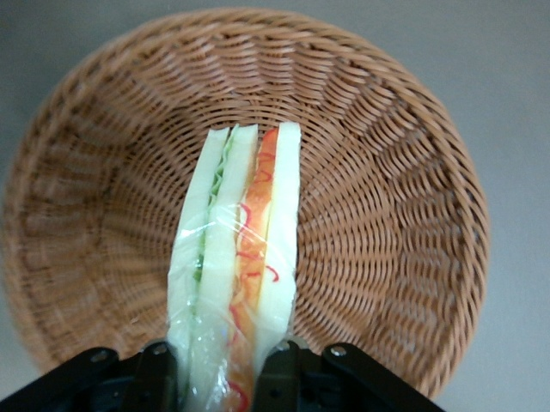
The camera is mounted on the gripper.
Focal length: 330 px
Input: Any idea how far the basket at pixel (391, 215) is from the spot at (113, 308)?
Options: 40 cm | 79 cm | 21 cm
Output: 21 cm
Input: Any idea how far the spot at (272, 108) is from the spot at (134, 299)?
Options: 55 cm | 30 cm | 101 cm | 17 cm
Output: 17 cm
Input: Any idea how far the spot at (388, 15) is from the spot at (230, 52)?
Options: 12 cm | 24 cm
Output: 12 cm
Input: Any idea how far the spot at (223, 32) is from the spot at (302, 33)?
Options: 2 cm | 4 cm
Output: 4 cm
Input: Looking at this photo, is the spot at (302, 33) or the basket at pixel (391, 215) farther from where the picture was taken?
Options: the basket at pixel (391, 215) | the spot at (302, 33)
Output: the basket at pixel (391, 215)
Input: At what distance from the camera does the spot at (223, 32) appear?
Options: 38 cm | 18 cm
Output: 18 cm
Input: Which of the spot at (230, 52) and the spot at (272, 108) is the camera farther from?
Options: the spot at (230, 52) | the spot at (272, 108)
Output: the spot at (272, 108)
